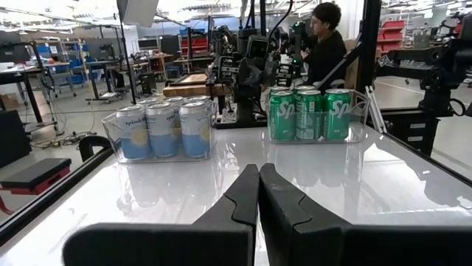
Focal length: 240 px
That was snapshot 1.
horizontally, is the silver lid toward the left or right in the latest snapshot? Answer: left
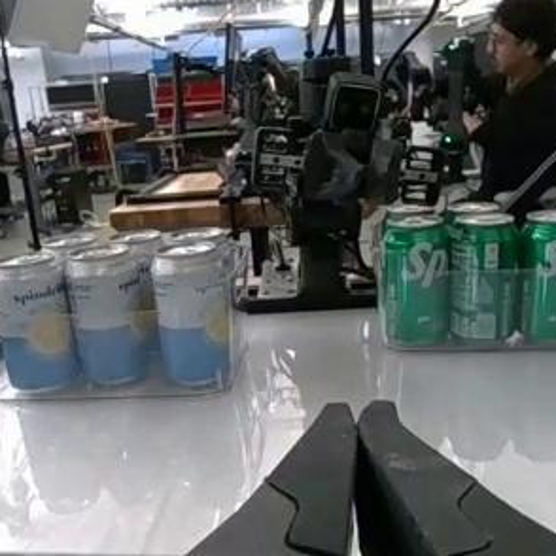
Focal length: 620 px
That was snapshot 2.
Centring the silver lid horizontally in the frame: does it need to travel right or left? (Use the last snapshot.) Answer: right
